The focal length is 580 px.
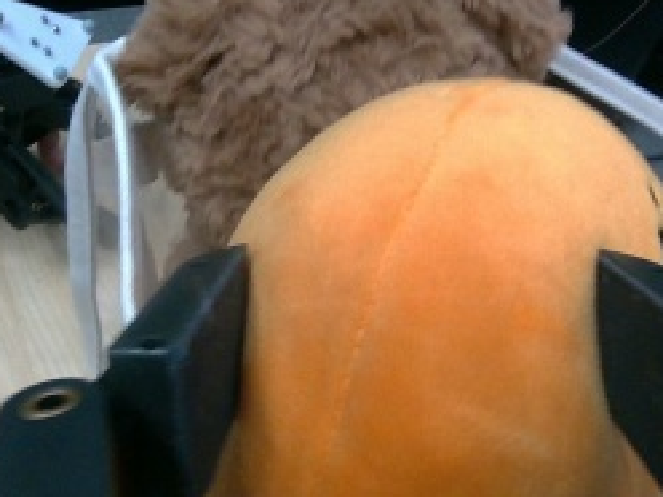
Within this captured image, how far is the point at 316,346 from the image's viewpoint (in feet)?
0.288

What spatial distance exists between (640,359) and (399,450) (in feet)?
0.119

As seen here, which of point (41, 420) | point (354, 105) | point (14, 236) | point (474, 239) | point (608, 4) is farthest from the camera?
point (608, 4)

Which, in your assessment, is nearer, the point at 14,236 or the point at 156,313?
the point at 156,313

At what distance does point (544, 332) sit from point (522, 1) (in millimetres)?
132

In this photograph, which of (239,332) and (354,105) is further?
(354,105)

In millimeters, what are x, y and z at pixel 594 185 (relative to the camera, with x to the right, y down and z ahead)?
(47, -11, 101)

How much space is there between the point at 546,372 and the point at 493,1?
133mm

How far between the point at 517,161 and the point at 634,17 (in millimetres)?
1490

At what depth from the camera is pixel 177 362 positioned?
0.070 meters

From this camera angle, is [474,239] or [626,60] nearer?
[474,239]

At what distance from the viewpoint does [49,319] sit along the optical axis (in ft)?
1.134

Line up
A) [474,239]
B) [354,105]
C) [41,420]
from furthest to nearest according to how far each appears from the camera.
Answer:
[354,105], [474,239], [41,420]

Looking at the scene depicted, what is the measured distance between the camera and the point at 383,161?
3.76 inches

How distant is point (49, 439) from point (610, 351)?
0.077 m

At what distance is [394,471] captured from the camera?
81 mm

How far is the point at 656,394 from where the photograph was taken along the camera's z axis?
0.076 m

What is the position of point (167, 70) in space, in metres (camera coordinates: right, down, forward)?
(-0.048, -0.052, 0.174)

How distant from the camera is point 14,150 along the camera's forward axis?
1.084 ft

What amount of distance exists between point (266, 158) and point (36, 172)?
0.220 meters

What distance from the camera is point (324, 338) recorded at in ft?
0.287

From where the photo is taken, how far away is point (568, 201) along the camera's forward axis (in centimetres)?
9.5

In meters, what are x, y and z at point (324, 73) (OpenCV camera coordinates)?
(-0.002, -0.050, 0.167)
